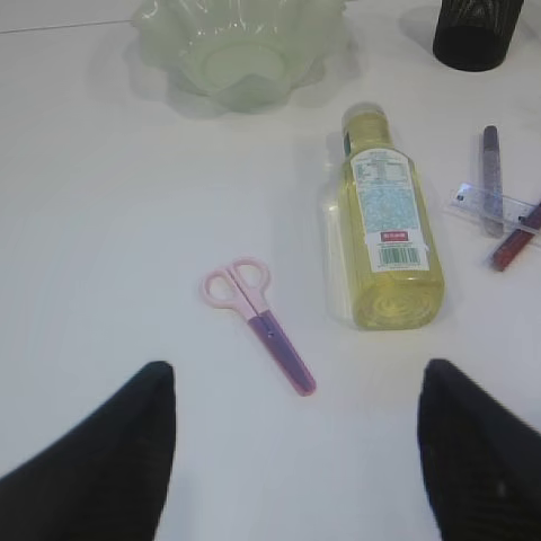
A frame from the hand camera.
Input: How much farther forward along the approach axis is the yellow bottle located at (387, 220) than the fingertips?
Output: 0.267 m along the approach axis.
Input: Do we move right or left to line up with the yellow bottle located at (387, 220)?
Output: That's right.
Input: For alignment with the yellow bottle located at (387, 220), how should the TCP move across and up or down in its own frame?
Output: Move the gripper 0.065 m right and 0.045 m down.
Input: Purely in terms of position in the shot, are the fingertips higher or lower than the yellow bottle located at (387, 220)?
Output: The fingertips are lower in the shot.
